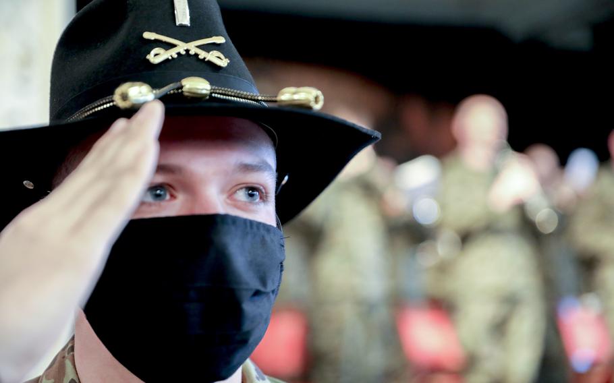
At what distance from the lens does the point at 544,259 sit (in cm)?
546

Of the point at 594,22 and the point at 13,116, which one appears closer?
the point at 13,116

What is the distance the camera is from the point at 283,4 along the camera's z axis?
217 inches

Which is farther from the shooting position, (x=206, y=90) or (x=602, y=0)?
(x=602, y=0)

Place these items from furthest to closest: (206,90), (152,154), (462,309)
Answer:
(462,309) > (206,90) > (152,154)

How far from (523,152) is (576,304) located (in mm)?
1496

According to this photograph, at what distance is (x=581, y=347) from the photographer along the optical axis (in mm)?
5305

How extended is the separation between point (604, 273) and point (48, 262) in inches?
206

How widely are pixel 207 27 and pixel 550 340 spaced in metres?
4.49

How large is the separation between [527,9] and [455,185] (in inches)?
104

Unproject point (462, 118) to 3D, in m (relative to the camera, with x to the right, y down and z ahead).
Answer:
(1.01, -0.47, 4.75)

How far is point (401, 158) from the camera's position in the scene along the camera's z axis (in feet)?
20.2

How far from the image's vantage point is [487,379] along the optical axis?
4469 millimetres

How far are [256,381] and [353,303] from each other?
3184 millimetres

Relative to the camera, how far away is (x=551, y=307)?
209 inches

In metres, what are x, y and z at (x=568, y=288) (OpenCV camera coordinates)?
(2.00, 0.75, 5.62)

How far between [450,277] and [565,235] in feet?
4.25

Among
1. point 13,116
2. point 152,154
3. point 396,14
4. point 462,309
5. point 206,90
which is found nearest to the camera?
point 152,154

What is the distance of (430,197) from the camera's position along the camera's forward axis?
16.7 feet

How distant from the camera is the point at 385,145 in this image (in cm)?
619

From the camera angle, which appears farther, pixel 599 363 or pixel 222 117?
pixel 599 363

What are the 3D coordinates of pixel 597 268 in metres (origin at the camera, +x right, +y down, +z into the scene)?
(2.12, 0.56, 5.35)

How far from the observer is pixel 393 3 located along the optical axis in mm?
5996
